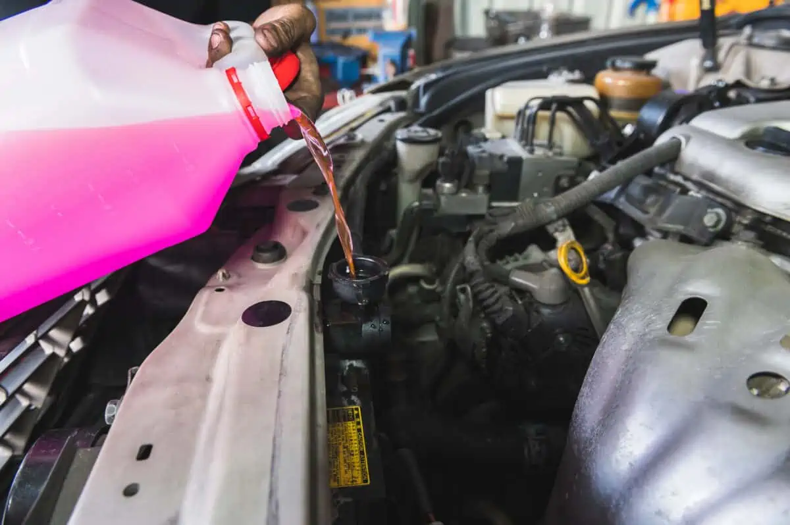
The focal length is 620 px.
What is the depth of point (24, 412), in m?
0.558
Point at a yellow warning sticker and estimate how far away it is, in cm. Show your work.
Pixel: (347, 447)
Edges: (343, 406), (350, 486)
Apparent size = √((350 - 343)² + (486 - 406)²) = 80 px
Physical size ≈ 7.0 cm
Depth = focal length × physical size / apparent size = 620 × 7.0 / 80 = 54.2 cm
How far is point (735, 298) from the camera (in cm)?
55.9
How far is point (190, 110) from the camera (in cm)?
59.6
